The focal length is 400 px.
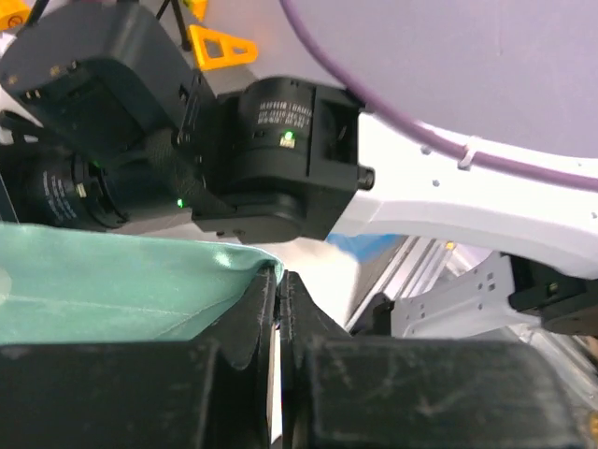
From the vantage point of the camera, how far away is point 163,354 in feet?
0.109

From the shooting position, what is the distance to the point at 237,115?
212 millimetres

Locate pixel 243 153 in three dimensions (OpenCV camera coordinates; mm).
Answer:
(-27, -34, 195)

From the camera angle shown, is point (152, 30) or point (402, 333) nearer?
point (152, 30)

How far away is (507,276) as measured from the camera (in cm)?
34.7

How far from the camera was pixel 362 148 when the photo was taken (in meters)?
0.204

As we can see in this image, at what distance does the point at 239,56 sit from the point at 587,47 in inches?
21.48

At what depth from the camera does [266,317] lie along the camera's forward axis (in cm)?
9.3

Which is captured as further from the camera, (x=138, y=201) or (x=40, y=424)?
(x=138, y=201)

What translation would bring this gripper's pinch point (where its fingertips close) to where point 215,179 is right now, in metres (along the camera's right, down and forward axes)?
(-0.034, -0.042, 0.053)

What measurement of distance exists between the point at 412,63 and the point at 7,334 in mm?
637

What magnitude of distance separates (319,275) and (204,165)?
49.0 centimetres

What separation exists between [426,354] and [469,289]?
1.297ft

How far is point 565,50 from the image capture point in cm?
52.2

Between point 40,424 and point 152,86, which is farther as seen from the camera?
point 152,86

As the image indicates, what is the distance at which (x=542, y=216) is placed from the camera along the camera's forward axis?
22.2 centimetres

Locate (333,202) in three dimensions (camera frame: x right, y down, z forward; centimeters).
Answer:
(1.6, -1.1, 19.9)

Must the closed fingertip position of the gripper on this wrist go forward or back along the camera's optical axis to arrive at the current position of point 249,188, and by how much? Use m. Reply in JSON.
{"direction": "forward", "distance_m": 0.044}

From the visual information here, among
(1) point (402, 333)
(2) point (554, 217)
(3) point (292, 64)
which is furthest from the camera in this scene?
(3) point (292, 64)

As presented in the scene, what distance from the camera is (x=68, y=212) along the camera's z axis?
227 mm

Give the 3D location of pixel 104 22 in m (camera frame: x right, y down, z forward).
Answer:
(-0.075, -0.078, 0.152)

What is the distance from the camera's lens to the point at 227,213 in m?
0.197

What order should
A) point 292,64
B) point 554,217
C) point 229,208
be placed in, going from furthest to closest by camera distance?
point 292,64 → point 554,217 → point 229,208

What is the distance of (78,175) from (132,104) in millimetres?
79

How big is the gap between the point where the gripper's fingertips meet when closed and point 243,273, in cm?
1.3

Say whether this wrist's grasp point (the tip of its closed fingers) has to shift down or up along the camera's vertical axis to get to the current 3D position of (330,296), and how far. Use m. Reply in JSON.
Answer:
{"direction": "down", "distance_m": 0.098}

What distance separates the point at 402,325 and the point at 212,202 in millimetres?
378
